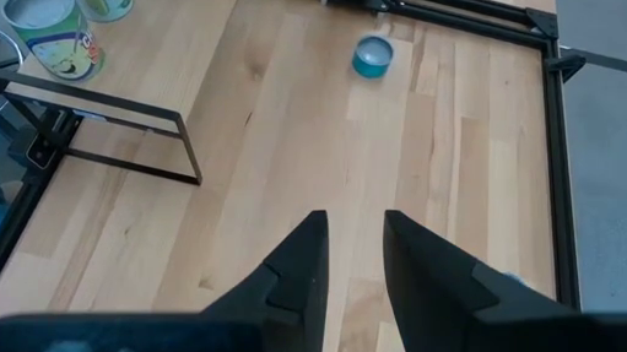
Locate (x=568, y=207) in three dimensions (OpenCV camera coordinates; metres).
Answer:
(0.388, 0.048, 0.602)

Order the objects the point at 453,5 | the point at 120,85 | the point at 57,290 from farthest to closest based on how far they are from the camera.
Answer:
the point at 453,5, the point at 57,290, the point at 120,85

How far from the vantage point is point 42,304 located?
477 millimetres

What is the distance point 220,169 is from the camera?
570 millimetres

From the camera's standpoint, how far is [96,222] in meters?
0.521

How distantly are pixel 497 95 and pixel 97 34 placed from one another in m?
0.617

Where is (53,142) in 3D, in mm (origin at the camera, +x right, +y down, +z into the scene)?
(-349, -45, 525)

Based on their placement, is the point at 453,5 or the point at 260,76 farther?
the point at 453,5

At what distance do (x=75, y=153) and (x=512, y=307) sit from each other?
24.13 inches

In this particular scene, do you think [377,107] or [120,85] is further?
[377,107]

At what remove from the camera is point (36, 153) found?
50.0cm

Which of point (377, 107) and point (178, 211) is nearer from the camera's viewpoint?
point (178, 211)

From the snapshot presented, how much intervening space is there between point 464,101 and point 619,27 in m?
2.069

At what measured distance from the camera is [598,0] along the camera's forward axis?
2.136 m

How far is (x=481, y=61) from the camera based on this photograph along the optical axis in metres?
0.708

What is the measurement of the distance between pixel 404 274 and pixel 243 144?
522 mm

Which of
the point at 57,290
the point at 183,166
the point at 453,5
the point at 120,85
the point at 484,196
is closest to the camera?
the point at 120,85

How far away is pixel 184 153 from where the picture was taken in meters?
0.573

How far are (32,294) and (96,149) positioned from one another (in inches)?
7.95

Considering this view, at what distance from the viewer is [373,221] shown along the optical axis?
22.36 inches

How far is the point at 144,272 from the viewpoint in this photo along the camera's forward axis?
19.88 inches

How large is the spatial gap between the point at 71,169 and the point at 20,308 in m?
0.182

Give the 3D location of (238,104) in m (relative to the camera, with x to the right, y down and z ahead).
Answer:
(-0.117, -0.111, 0.615)
